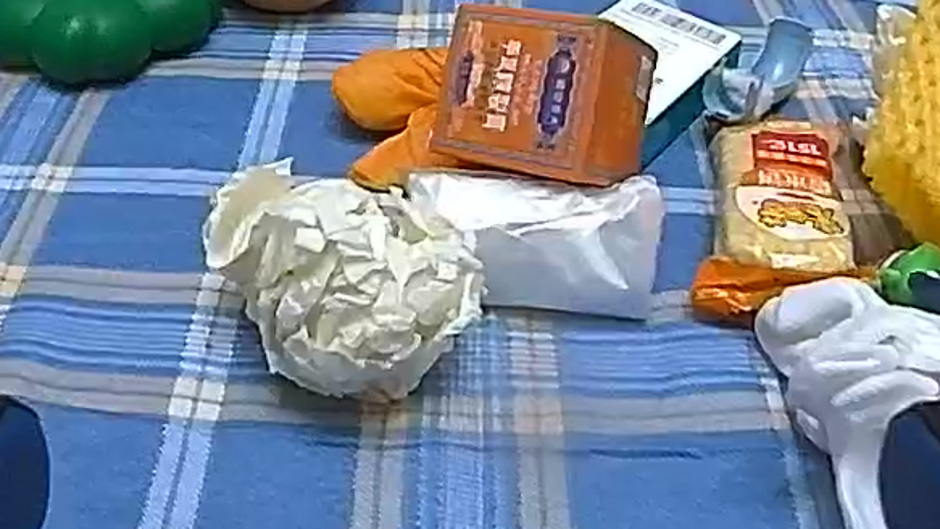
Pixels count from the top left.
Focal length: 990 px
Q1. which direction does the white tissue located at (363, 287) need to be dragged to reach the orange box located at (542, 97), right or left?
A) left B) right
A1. B

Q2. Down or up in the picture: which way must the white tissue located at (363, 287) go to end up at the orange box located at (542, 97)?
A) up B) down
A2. A

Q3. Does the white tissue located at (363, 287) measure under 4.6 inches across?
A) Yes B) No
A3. A

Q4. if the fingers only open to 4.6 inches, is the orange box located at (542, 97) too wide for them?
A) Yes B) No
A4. B

